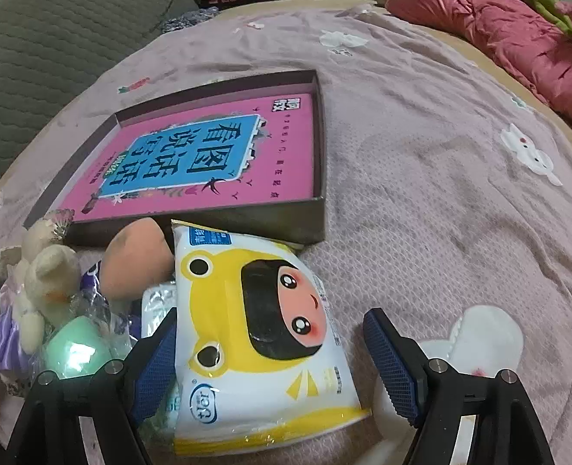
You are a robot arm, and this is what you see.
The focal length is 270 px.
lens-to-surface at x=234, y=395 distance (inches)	3
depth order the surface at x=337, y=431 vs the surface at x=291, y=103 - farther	surface at x=291, y=103
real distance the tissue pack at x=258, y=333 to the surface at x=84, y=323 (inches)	4
